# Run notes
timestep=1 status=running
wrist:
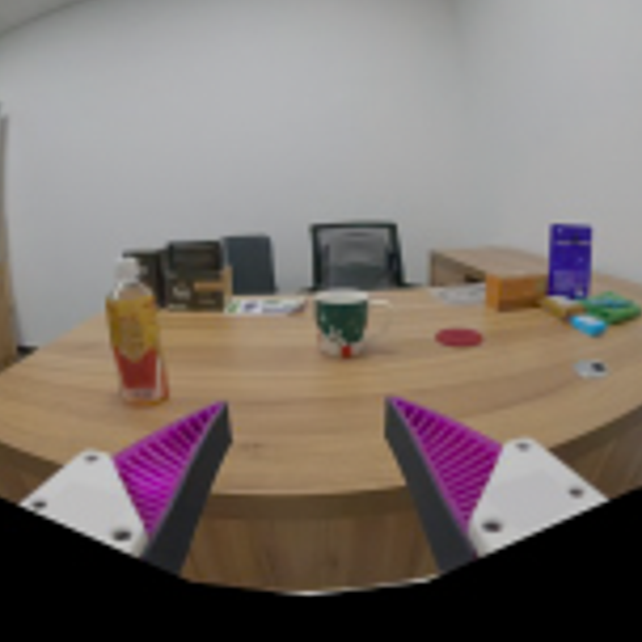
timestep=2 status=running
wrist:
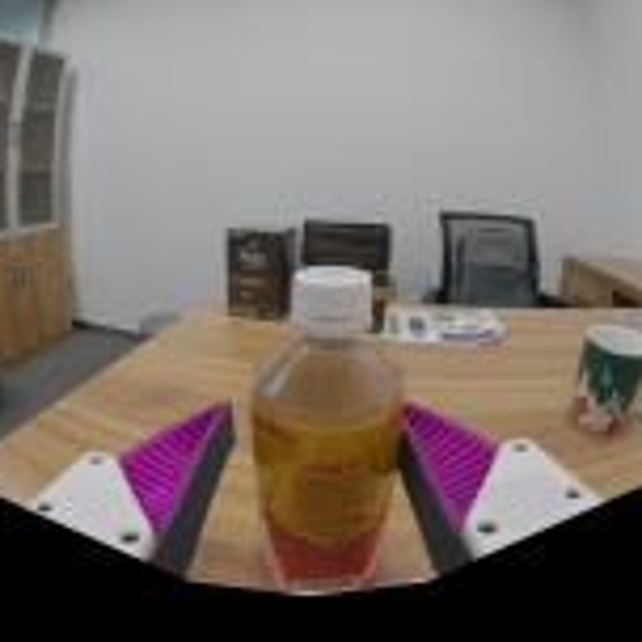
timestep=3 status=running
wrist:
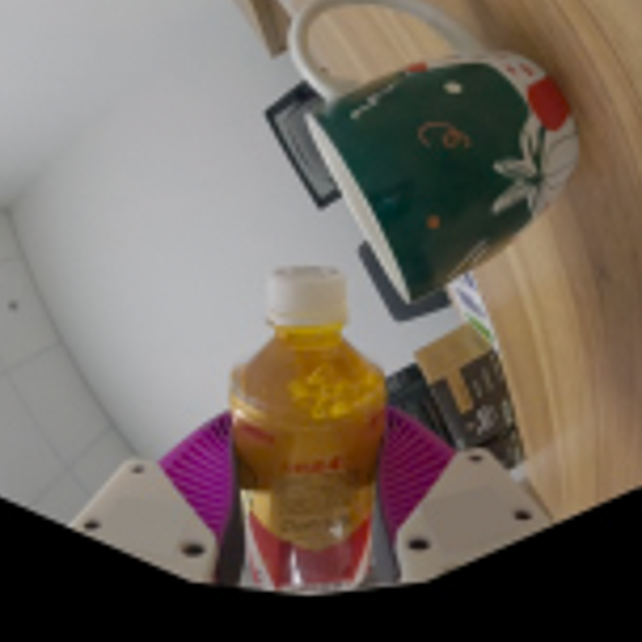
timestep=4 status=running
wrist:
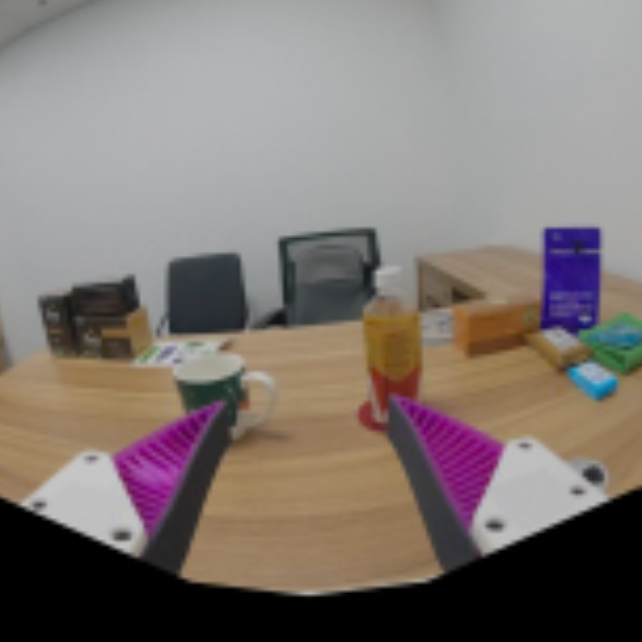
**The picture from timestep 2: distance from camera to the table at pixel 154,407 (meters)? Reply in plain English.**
The range from the camera to the table at pixel 154,407 is 0.3 m.

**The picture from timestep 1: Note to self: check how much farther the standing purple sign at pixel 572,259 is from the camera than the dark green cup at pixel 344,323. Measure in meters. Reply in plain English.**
The range offset of the standing purple sign at pixel 572,259 beyond the dark green cup at pixel 344,323 is 0.2 m.

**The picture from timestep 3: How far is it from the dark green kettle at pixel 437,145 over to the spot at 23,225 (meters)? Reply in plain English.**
Going straight from the dark green kettle at pixel 437,145 to the spot at 23,225 covers 2.3 m.

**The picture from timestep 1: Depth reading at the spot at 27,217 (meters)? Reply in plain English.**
Seen from the camera, the spot at 27,217 lies at a depth of 1.7 m.

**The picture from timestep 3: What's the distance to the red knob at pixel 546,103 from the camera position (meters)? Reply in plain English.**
The red knob at pixel 546,103 appears at a camera distance of 0.1 m.

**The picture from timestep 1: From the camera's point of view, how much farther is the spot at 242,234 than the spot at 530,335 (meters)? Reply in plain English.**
The depth gap between the spot at 530,335 and the farther spot at 242,234 is 1.3 m.

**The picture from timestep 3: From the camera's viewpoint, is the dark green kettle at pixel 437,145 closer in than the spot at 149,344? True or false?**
true

